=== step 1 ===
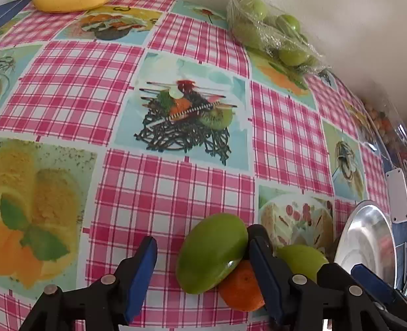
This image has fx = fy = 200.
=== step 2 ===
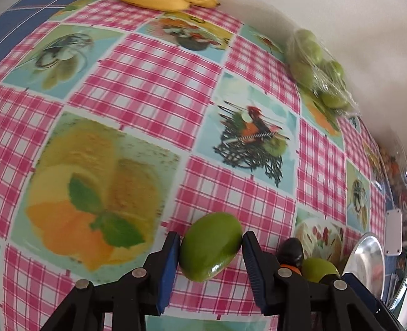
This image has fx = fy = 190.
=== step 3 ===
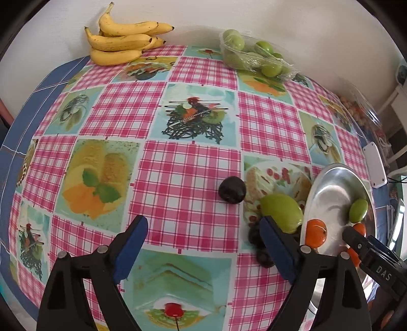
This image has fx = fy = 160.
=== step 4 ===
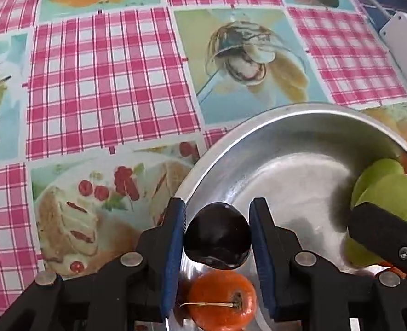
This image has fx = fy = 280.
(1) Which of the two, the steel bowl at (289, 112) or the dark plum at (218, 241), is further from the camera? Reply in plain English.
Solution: Farther: the steel bowl
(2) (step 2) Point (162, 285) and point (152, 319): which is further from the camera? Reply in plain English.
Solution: I'd go with point (152, 319).
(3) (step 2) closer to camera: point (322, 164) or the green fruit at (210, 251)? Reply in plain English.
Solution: The green fruit at (210, 251), I think.
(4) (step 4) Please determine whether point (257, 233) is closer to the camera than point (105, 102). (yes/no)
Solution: Yes
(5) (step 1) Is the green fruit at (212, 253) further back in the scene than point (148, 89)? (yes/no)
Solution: No
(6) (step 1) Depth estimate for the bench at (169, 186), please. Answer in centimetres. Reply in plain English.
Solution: About 14.6 centimetres from the camera.
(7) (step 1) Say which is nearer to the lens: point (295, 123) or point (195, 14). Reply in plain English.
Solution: Point (295, 123) is the nearer one.
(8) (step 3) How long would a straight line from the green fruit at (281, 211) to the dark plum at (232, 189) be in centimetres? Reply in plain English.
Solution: Best guess: 5.6 centimetres.
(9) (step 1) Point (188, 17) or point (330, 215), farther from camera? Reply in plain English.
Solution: The more distant is point (188, 17).
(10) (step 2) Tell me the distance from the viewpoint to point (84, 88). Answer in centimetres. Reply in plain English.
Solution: The camera is 14.5 centimetres from point (84, 88).
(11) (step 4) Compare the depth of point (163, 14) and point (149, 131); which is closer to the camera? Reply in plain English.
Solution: Point (149, 131), by the look of it.
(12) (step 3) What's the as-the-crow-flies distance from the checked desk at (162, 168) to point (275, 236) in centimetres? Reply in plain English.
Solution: My estimate is 14.1 centimetres.
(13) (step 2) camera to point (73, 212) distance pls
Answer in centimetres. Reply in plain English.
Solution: 11.3 centimetres.
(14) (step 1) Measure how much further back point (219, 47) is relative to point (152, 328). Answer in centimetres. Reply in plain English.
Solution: Point (219, 47) sits 13.6 centimetres further back.
